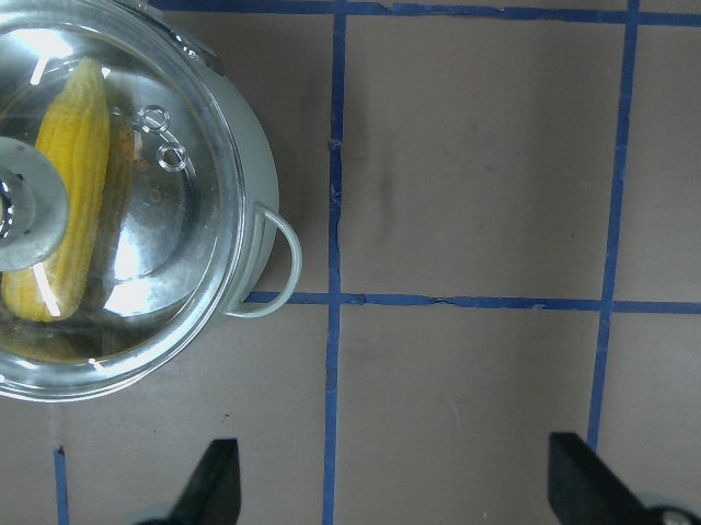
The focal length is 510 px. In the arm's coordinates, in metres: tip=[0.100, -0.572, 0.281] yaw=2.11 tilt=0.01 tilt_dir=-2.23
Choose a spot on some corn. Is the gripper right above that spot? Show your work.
Corn: pixel (45, 292)
Where the gripper would land: (369, 303)
Offset right in the picture: about -0.222 m
Offset up in the picture: about 0.026 m
Picture right, in the arm's axes = (cos(yaw), sin(yaw)) = (cos(2.11), sin(2.11)) = (-0.513, 0.858)
Picture up, in the arm's axes = (-sin(yaw), cos(yaw)) = (-0.858, -0.513)
Move = offset right * picture right + offset up * picture up = -0.222 * (-0.513, 0.858) + 0.026 * (-0.858, -0.513) = (0.092, -0.204) m
Goal = tip + move = (0.100, -0.572) + (0.092, -0.204) = (0.192, -0.776) m
Distance to move = sqrt(0.092^2 + (-0.204)^2) = 0.224 m
Lined up (within 0.02 m)? 0.224 >= 0.02, so no
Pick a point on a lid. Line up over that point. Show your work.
Lid: pixel (123, 186)
Where the gripper would land: (369, 303)
Offset right in the picture: about -0.186 m
Offset up in the picture: about 0.100 m
Picture right, in the arm's axes = (cos(yaw), sin(yaw)) = (cos(2.11), sin(2.11)) = (-0.513, 0.858)
Picture up, in the arm's axes = (-sin(yaw), cos(yaw)) = (-0.858, -0.513)
Move = offset right * picture right + offset up * picture up = -0.186 * (-0.513, 0.858) + 0.100 * (-0.858, -0.513) = (0.010, -0.211) m
Goal = tip + move = (0.100, -0.572) + (0.010, -0.211) = (0.110, -0.783) m
Distance to move = sqrt(0.010^2 + (-0.211)^2) = 0.211 m
Already lined up (within 0.02 m)? 0.211 >= 0.02, so no
